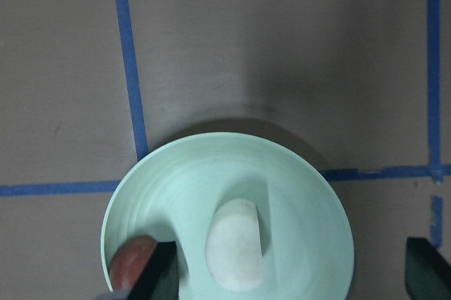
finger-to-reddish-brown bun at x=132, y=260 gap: 143 mm.
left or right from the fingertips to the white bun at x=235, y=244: Left.
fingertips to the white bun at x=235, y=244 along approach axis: 104 mm.
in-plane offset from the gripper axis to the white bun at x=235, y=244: Left: 31 mm, then down: 46 mm.
